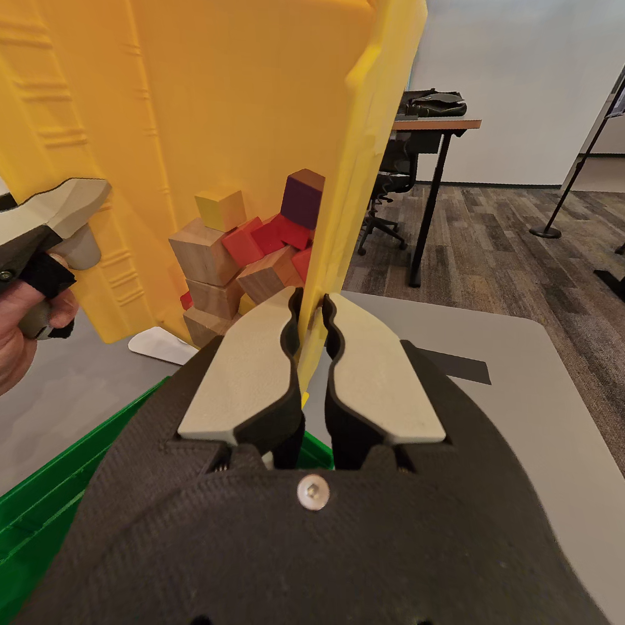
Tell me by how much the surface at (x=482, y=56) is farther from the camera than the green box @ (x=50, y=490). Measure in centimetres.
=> About 276.9 centimeters
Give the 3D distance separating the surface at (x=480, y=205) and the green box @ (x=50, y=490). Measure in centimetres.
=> About 397.0 centimeters
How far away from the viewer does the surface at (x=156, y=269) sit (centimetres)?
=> About 25.9 centimeters
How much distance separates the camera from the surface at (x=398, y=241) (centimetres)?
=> About 243.8 centimeters
